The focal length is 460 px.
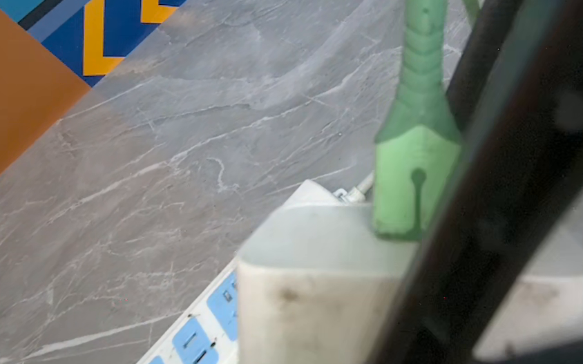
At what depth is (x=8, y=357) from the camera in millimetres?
390

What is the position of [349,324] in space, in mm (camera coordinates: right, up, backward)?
(8, -18, -65)

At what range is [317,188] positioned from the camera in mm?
281

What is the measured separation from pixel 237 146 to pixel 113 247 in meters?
0.112

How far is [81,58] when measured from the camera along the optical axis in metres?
0.575

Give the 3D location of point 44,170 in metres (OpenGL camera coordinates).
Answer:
(-0.217, 0.013, -0.508)

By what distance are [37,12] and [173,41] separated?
0.127 metres

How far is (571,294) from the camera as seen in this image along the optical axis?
0.189 feet

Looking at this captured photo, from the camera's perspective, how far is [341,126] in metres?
0.341

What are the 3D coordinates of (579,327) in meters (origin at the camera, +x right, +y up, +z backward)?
(0.040, -0.019, -0.058)

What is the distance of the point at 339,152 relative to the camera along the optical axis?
32.8 centimetres

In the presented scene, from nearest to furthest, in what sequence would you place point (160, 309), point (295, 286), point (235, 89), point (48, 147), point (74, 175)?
point (295, 286), point (160, 309), point (235, 89), point (74, 175), point (48, 147)

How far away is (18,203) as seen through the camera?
498mm

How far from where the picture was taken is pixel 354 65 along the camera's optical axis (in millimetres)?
367

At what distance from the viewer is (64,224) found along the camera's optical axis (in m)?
0.445

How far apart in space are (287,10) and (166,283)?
0.838 ft

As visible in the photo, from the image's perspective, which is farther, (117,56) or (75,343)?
(117,56)

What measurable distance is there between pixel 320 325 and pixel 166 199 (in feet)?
1.123

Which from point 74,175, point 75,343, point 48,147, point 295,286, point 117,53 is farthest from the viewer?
point 117,53

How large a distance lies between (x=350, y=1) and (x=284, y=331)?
1.294 ft

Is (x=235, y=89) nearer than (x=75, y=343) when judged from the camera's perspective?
No

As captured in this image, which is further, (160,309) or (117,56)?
(117,56)

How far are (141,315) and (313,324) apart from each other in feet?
0.985
